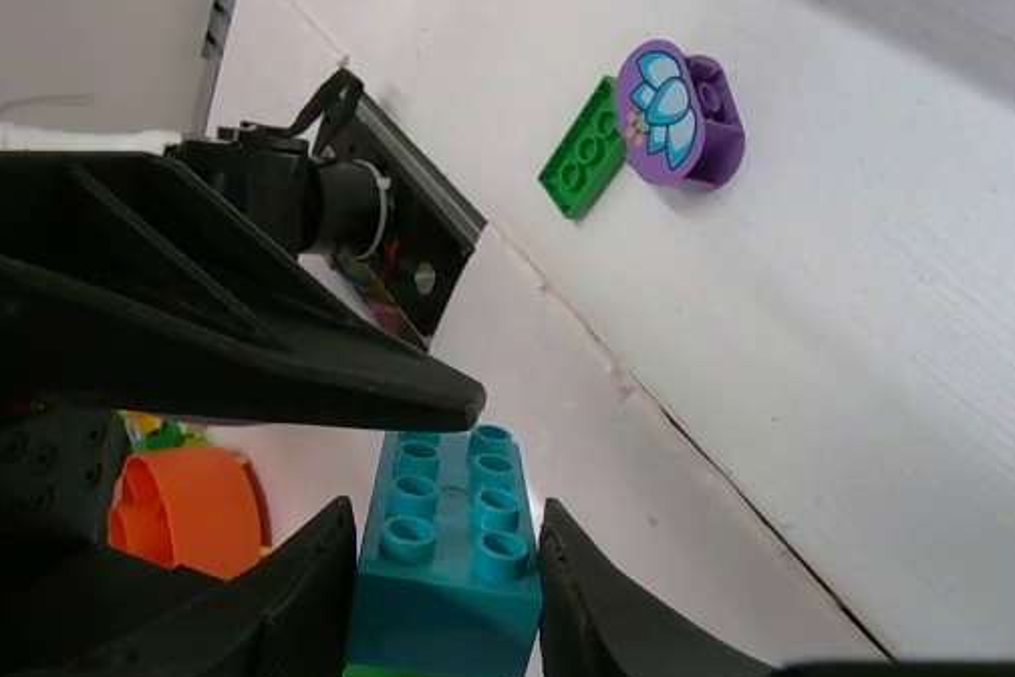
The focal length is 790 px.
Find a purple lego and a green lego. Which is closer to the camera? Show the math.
Purple lego: at (675, 107), depth ≈ 33.0 cm
Green lego: at (587, 158), depth ≈ 40.1 cm
Compare the depths: 33.0 < 40.1
Answer: purple lego
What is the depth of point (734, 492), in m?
0.36
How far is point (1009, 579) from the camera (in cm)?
27.9
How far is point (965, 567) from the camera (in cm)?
29.0
